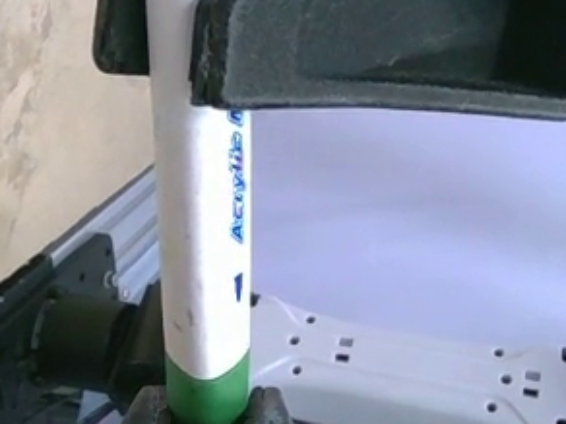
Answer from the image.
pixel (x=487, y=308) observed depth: 31 in
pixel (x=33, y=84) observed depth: 21 in
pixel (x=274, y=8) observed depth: 4 in
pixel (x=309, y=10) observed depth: 4 in
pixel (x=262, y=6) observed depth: 4 in
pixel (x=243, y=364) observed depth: 5 in
